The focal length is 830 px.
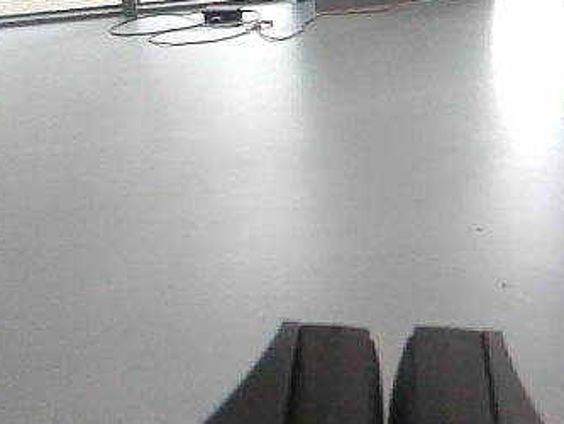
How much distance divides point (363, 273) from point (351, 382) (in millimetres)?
1704

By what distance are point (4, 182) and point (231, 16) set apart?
165.1 centimetres

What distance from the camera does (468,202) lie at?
2036 mm

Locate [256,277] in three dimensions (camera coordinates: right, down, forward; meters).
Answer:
(-0.057, 0.143, 1.841)

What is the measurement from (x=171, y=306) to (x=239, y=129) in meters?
0.959

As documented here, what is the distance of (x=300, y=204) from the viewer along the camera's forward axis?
2126 millimetres

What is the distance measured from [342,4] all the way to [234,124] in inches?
54.55

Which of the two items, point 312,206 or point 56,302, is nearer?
point 56,302

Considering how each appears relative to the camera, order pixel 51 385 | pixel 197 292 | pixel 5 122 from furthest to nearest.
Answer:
pixel 5 122 > pixel 197 292 > pixel 51 385

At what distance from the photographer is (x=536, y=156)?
7.284 feet

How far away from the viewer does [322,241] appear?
194.6 centimetres

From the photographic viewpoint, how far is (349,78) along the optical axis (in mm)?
2928

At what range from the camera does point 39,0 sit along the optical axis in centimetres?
403.4

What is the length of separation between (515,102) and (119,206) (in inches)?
49.36

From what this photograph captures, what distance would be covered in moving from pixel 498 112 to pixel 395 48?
0.791m

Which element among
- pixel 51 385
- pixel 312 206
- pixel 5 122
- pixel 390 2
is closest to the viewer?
pixel 51 385

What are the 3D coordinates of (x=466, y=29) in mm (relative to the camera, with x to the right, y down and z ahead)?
(744, -741, 3315)

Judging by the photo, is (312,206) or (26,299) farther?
(312,206)

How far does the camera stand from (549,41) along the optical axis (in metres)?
3.076

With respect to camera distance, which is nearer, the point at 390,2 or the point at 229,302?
the point at 229,302

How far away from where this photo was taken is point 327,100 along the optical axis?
108.61 inches

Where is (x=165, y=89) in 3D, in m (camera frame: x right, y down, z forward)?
(-0.417, -0.441, 3.027)

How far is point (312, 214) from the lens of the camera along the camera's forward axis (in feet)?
6.798
